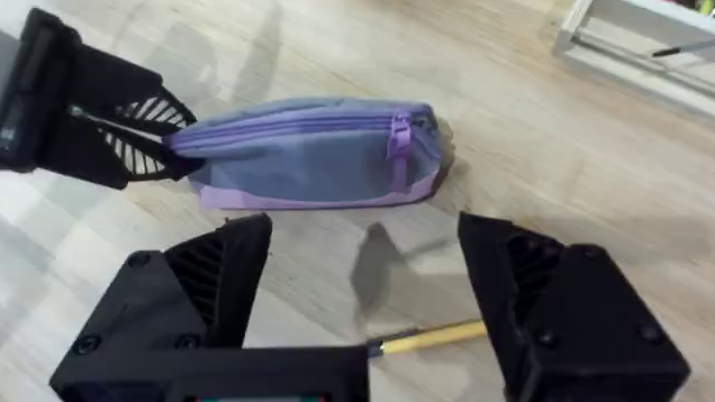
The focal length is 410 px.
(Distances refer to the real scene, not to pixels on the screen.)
How much is the distance from the spot at pixel 383,191 to the spot at pixel 453,281? Answer in a sentence.
Answer: The distance from the spot at pixel 383,191 to the spot at pixel 453,281 is 9.7 cm.
Estimate the camera's range to the spot at pixel 62,182. Answer in a sentence.
Answer: From where the picture was taken, the spot at pixel 62,182 is about 43.9 cm away.
what is distance between the spot at pixel 238,165 and the spot at pixel 62,182
Answer in a sentence.
Answer: The Euclidean distance from the spot at pixel 238,165 to the spot at pixel 62,182 measures 25.6 cm.
please estimate depth for the spot at pixel 453,281
Answer in a sentence.
Answer: The estimated depth of the spot at pixel 453,281 from the camera is 33.3 cm.
Tell me the distance from the viewpoint to the spot at pixel 404,265. Answer in a sentence.
Answer: The camera's distance to the spot at pixel 404,265 comes out to 34.4 cm.
